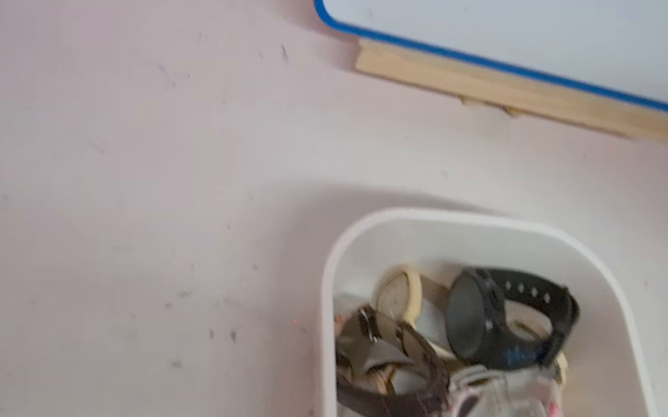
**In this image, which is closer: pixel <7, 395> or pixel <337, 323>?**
Pixel <7, 395>.

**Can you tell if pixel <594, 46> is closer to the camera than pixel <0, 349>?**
Nope.

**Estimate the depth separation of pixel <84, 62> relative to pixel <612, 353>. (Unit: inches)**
Approximately 2.0 inches.

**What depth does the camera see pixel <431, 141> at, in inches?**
Approximately 15.9 inches.

